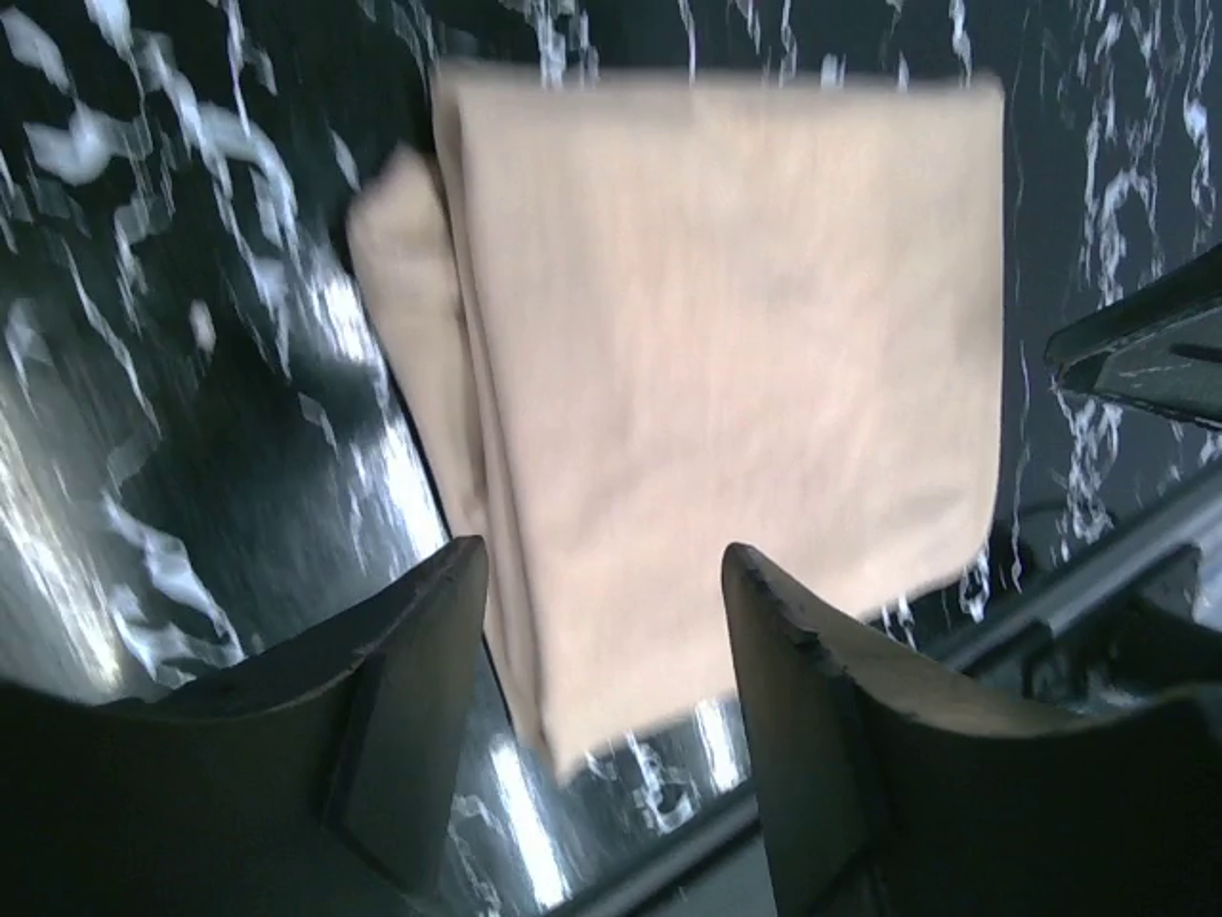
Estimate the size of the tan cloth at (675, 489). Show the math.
Actual size ≈ 22.0 cm
Endpoints: (675, 79), (675, 715)
Size in the image = 715 - 79 = 636 px
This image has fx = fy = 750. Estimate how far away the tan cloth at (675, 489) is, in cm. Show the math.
Depth = focal length · actual size / size in the image = 750 · 22.0 / 636 = 25.9 cm
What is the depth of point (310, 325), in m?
0.211
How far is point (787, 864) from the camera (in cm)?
9.4
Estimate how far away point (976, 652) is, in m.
0.429
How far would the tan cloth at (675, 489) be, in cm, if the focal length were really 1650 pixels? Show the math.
Depth = focal length · actual size / size in the image = 1650 · 22.0 / 636 = 57.1 cm
